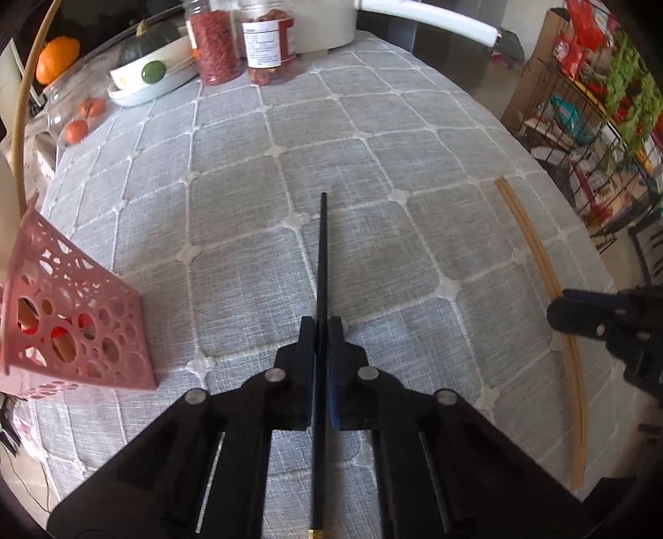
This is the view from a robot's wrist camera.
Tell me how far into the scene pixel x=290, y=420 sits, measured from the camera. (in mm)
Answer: Its depth is about 66 mm.
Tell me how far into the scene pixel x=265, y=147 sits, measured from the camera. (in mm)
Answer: Its depth is about 187 mm.
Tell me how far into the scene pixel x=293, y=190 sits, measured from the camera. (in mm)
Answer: Its depth is about 167 mm.
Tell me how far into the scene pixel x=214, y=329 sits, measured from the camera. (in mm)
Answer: Its depth is about 128 mm.
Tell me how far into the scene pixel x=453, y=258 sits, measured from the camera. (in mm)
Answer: Its depth is about 143 mm.
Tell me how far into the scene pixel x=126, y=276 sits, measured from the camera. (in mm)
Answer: Its depth is about 141 mm.
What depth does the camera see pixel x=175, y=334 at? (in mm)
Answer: Estimated at 125 mm.
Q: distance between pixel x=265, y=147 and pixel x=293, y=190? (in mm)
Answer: It comes to 54 mm.
